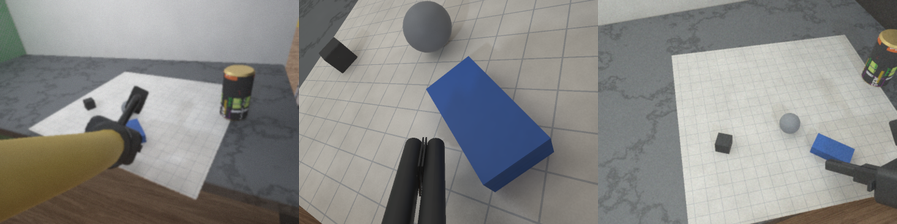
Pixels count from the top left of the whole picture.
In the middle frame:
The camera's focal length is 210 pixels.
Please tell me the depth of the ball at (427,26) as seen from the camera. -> Approx. 0.166 m
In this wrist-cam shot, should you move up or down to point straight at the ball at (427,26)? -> Up
